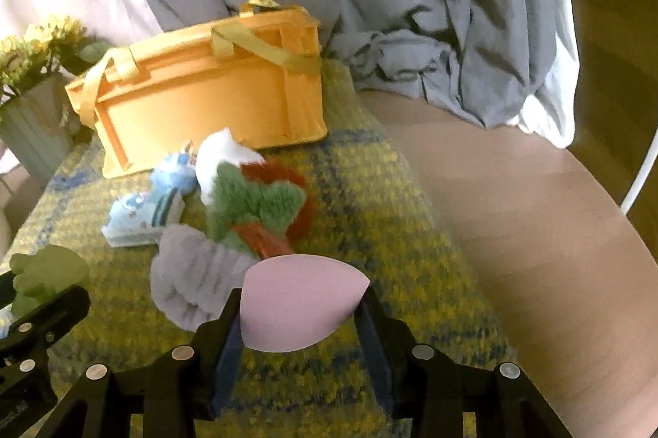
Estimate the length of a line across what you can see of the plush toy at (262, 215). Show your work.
Real span ≈ 5.7 cm
Edges: (213, 200), (291, 224)
Span in pixels = √((291 - 213)² + (224 - 200)²) = 82 px
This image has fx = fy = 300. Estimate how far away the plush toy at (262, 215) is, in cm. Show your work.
Depth = focal length · real span / span in pixels = 300 · 5.7 / 82 = 20.9 cm
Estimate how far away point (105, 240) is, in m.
0.26
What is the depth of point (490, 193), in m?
0.27
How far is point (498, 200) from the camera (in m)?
0.26
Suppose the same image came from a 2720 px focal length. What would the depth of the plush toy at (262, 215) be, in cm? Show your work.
Depth = focal length · real span / span in pixels = 2720 · 5.7 / 82 = 189.1 cm
